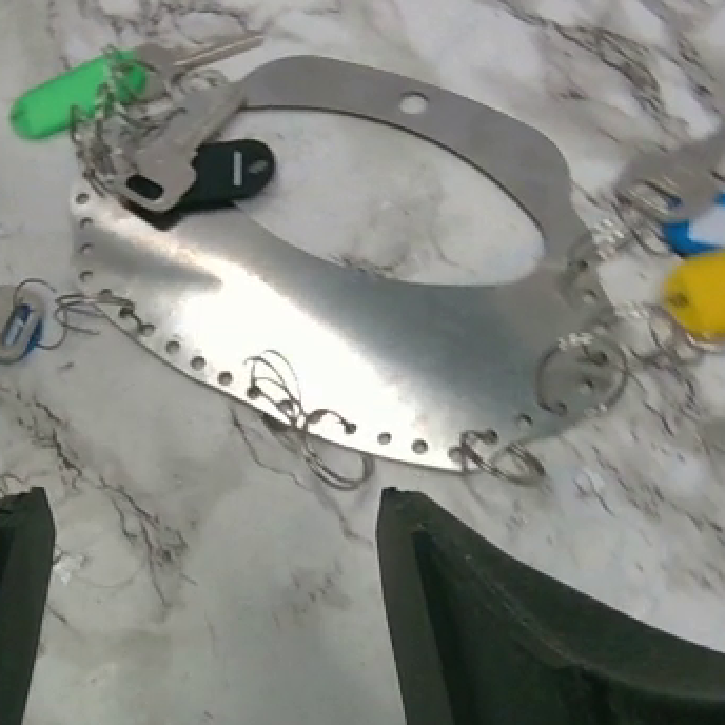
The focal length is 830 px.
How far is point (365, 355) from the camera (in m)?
0.231
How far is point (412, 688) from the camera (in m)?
0.127
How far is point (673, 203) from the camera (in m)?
0.228
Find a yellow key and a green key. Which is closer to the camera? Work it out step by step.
Yellow key: pixel (723, 294), depth ≈ 21.2 cm
Green key: pixel (43, 110), depth ≈ 27.9 cm
Depths: 21.2 < 27.9
Closer to the camera: yellow key
